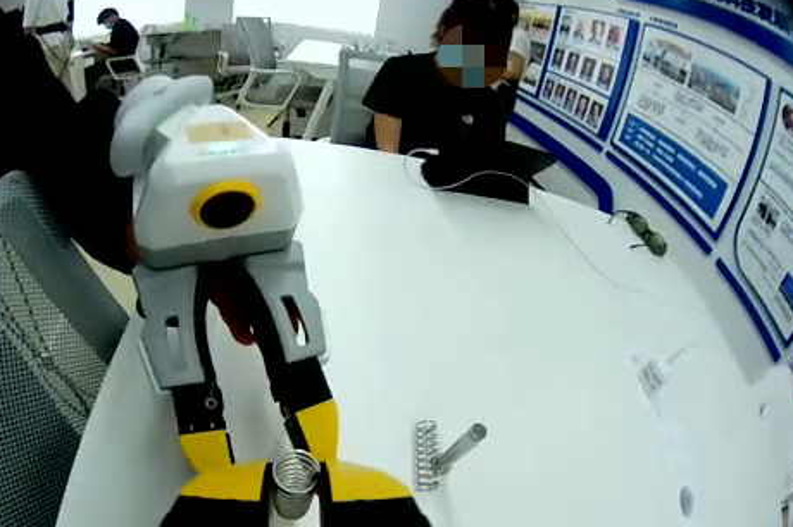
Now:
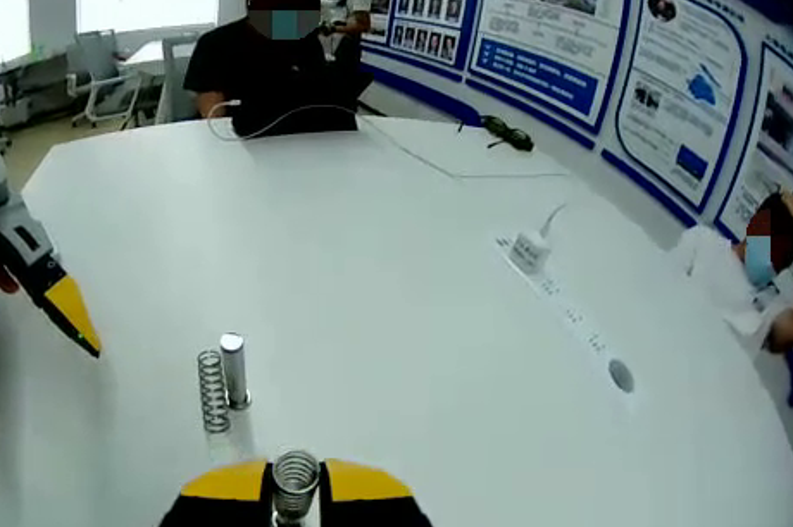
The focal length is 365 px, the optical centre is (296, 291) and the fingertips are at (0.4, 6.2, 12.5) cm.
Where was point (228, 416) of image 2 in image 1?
[433, 478]
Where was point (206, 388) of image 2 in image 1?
[416, 448]
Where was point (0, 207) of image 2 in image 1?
[271, 256]
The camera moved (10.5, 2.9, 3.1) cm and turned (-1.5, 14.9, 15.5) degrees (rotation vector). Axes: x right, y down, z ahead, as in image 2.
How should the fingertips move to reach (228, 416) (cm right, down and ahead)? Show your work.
In image 1: (433, 478)
Lens distortion: too large to triangulate
Depth by eye ≈ 20.5 cm
Right of the camera ≈ -4.0 cm
Down from the camera ≈ 7.4 cm
From the fingertips = (right, down, depth) − fingertips = (-4.0, 7.4, 20.5) − (0.4, 6.2, 12.5) = (-4.4, 1.2, 8.0) cm
Between the fingers? no
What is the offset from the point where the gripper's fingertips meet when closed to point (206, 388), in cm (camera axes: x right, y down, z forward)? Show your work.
In image 1: (416, 448)
Lens distortion: too large to triangulate
Depth by eye ≈ 21.7 cm
Right of the camera ≈ -5.7 cm
Down from the camera ≈ 6.0 cm
From the fingertips = (right, down, depth) − fingertips = (-5.7, 6.0, 21.7) − (0.4, 6.2, 12.5) = (-6.1, -0.2, 9.2) cm
Between the fingers? no
